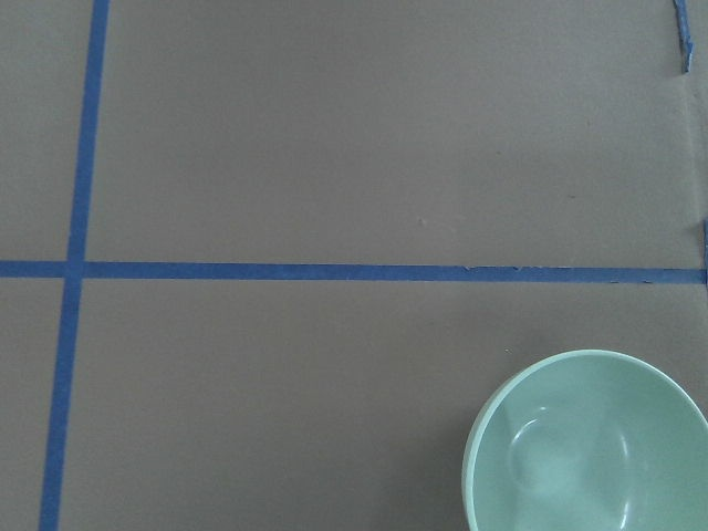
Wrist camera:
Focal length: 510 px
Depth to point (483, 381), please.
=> Approx. 31.4 cm
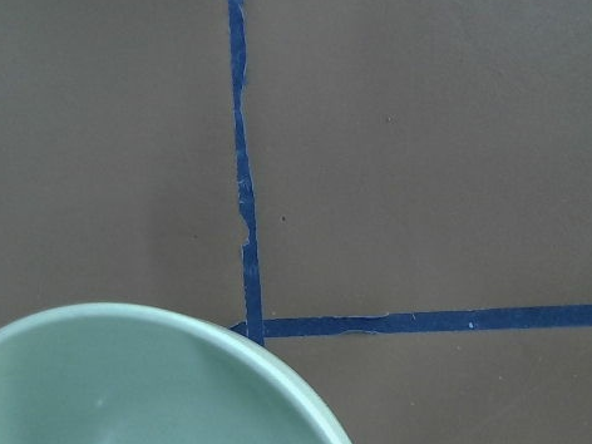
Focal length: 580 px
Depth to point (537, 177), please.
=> Approx. 26.3 cm
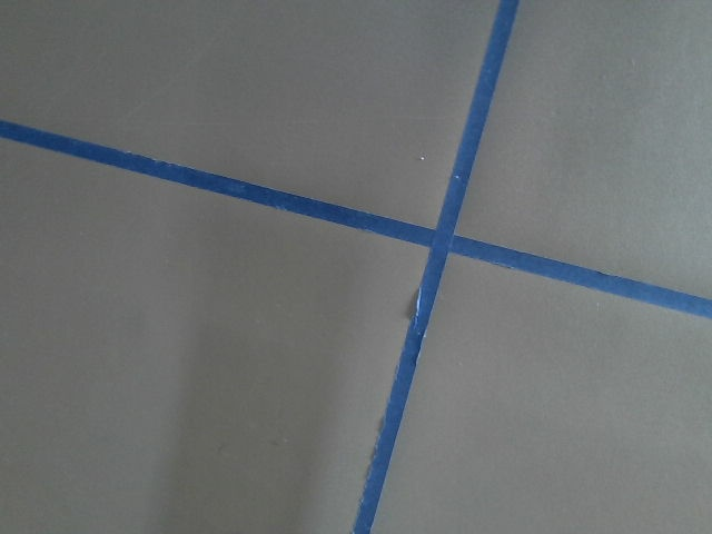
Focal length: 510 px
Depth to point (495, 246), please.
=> Approx. 28.5 cm
